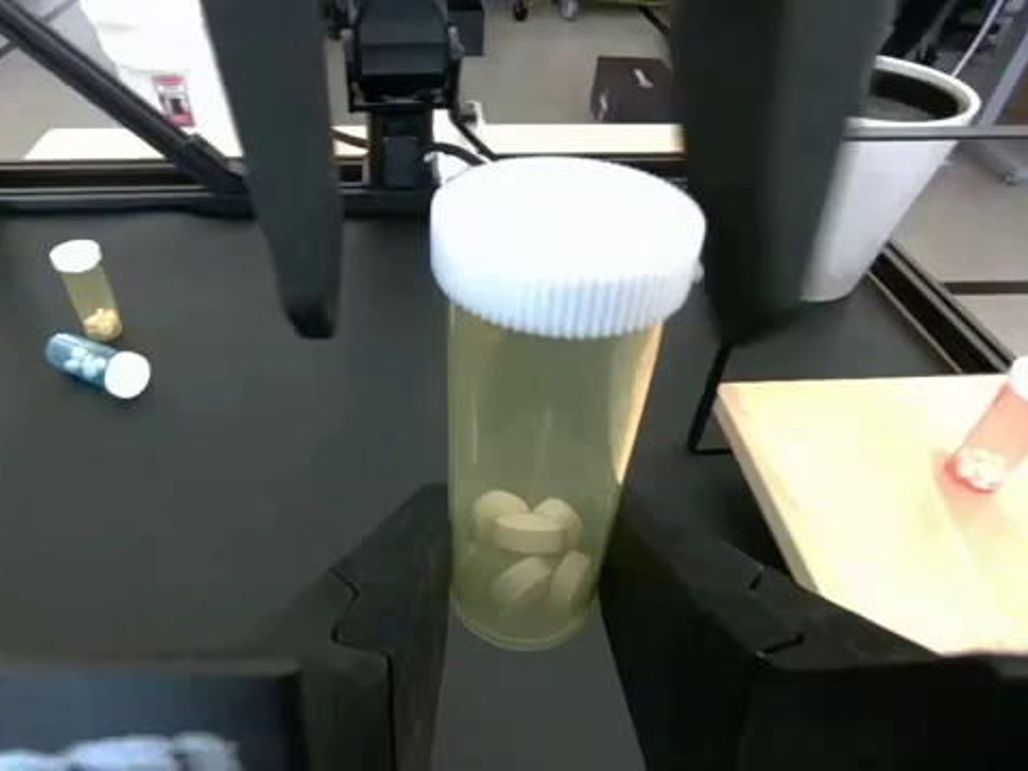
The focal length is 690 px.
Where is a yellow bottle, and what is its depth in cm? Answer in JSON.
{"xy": [545, 407], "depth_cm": 7.6}
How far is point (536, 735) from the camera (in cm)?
27.7
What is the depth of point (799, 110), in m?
0.072
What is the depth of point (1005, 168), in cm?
260.7
